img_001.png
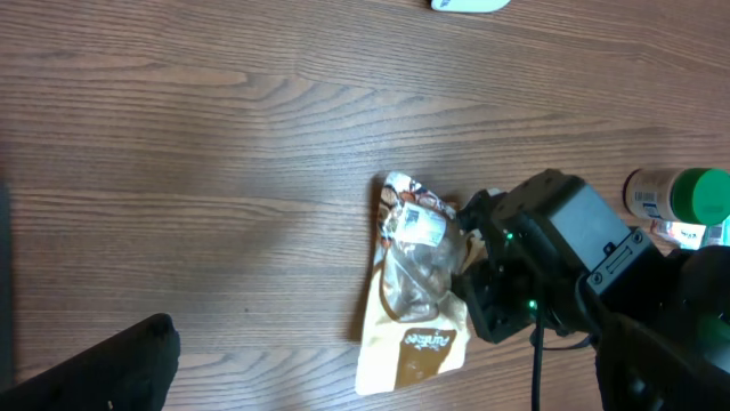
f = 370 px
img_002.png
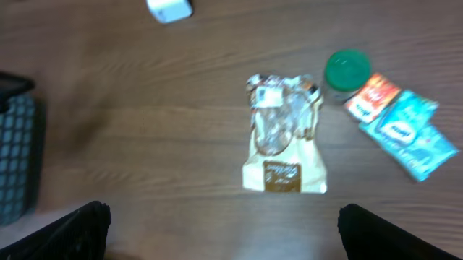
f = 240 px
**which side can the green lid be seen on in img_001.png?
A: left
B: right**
B

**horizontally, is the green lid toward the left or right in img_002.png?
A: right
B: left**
A

